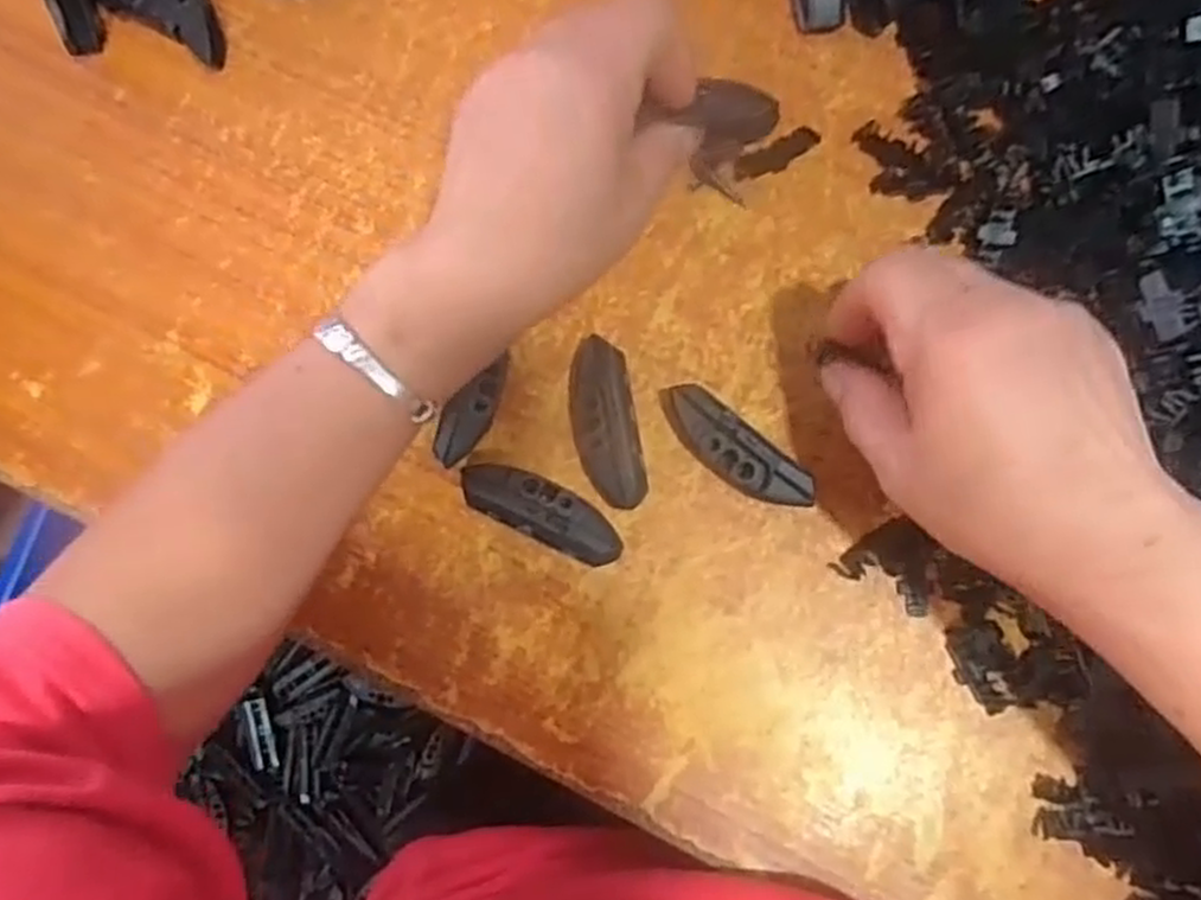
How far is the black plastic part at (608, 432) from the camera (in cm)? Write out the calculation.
Endpoints: (587, 335), (619, 510)
True size ≈ 7.3 cm
Apparent size = √((619 - 587)² + (510 - 335)²) = 178 px
Focal length ≈ 900 px
Depth = focal length × true size / apparent size = 900 × 7.3 / 178 = 36.9 cm
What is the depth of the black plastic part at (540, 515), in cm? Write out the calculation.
Endpoints: (461, 469), (622, 550)
True size ≈ 7.5 cm
Apparent size = √((622 - 461)² + (550 - 469)²) = 180 px
Depth = focal length × true size / apparent size = 900 × 7.5 / 180 = 37.5 cm
